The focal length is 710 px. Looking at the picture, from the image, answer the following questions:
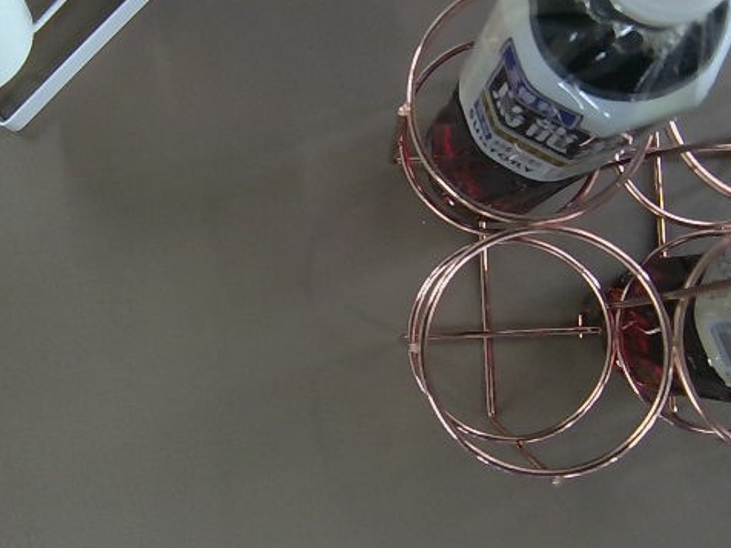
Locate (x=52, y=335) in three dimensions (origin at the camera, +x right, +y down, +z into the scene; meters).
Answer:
(-0.161, 0.032, 0.361)

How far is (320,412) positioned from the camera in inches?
14.24

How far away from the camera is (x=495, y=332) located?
36.1cm

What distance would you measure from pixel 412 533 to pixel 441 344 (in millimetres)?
96

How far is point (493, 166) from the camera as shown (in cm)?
26.3

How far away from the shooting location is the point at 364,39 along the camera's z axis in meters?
0.366

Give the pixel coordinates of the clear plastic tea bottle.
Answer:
[601,57]

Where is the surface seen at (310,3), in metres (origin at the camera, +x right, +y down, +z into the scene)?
(-0.028, -0.139, 0.366)

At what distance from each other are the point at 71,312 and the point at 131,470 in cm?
8.7

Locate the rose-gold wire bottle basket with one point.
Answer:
(541,356)

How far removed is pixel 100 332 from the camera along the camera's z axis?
0.362m

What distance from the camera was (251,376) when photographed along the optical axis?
362 mm

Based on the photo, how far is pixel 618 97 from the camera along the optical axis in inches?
7.33

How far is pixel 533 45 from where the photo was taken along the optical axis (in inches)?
7.36

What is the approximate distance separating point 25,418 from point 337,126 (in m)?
0.219
